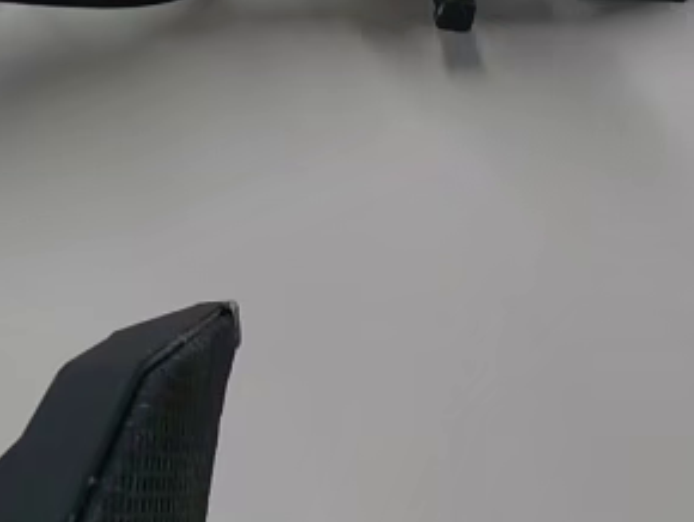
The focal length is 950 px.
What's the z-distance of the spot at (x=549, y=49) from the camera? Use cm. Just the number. 31.9
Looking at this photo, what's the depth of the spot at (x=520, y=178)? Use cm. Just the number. 28.0
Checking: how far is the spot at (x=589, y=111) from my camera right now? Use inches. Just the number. 11.8
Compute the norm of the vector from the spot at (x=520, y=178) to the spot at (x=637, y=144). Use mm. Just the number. 42
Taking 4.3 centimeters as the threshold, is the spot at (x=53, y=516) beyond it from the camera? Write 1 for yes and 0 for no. 1
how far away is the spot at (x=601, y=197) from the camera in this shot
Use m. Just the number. 0.275
